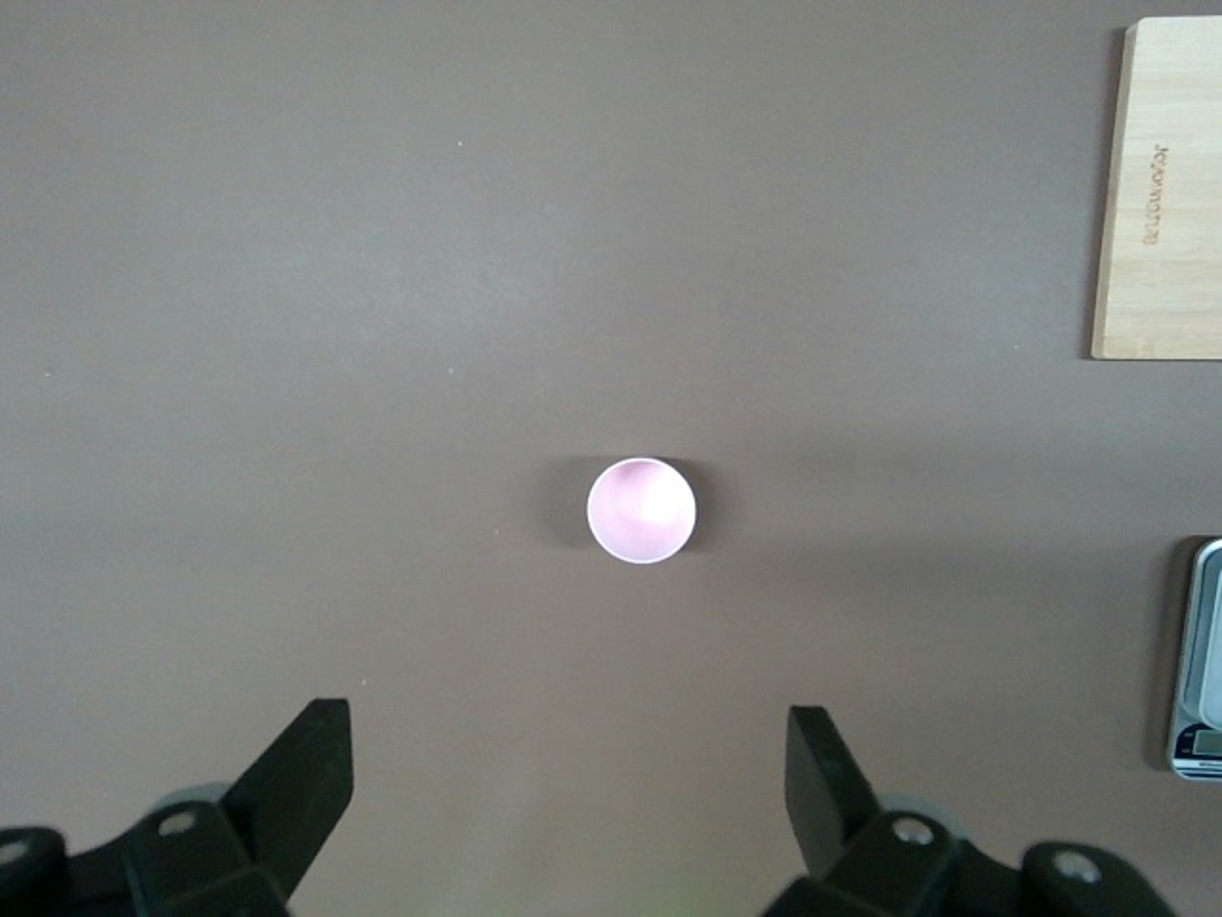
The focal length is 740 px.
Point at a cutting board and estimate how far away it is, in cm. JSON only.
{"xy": [1159, 266], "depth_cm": 55.3}
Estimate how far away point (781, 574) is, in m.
0.614
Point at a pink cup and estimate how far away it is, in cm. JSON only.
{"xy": [642, 505], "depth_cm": 58.6}
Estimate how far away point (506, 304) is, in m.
0.591
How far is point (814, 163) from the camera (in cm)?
56.3
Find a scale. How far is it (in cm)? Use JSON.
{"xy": [1194, 749], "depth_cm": 59.8}
